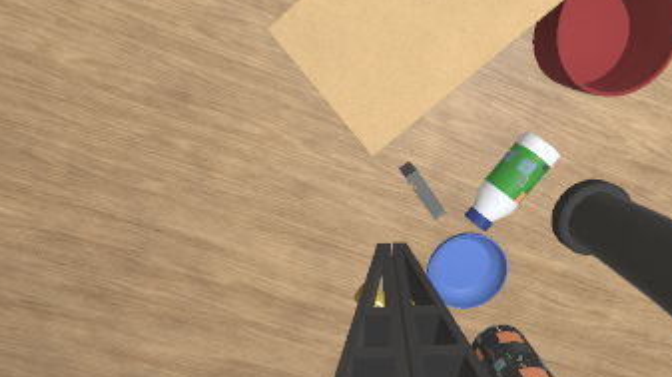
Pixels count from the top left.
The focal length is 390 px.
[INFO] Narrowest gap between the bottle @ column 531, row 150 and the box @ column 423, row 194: 3.0cm
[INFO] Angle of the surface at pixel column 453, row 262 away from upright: 90°
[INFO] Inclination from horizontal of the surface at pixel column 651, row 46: 82°
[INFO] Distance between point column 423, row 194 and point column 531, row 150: 11.9cm
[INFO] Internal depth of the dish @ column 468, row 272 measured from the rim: 2.2cm
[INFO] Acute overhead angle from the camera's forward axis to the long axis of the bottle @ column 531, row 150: 35°
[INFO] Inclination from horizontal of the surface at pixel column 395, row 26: 0°
